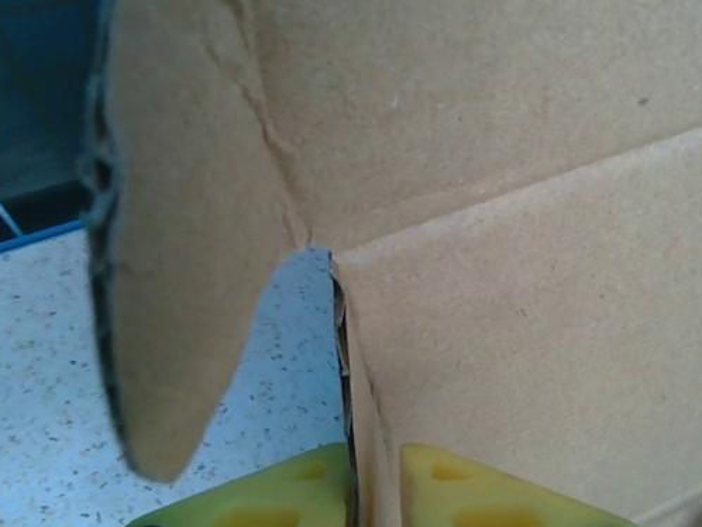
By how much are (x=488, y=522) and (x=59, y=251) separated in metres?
0.320

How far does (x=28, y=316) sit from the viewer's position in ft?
0.992

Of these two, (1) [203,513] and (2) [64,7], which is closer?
(1) [203,513]

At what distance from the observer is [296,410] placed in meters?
0.282

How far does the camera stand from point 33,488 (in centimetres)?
25.6

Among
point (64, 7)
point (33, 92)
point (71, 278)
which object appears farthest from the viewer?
point (71, 278)

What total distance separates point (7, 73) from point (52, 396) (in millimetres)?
158

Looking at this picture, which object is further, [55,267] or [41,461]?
[55,267]

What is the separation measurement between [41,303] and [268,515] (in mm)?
285

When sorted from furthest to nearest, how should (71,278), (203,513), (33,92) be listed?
(71,278)
(33,92)
(203,513)

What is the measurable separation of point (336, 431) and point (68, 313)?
6.31 inches

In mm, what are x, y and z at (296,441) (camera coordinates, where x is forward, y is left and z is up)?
(274, 27, -89)

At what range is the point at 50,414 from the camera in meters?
0.274

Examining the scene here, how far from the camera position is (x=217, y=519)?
68mm

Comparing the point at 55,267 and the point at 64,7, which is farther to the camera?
the point at 55,267

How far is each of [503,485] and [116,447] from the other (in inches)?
9.66

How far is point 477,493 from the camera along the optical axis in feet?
0.231

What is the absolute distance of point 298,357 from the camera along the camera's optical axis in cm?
29.7

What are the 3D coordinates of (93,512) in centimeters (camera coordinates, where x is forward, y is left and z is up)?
(25.2, 11.8, -11.4)

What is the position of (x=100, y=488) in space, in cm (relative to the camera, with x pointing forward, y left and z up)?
(25.8, 11.7, -10.5)

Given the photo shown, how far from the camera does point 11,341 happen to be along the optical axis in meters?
0.294

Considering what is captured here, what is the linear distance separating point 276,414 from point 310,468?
20.9 centimetres

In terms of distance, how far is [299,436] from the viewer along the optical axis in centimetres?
27.5
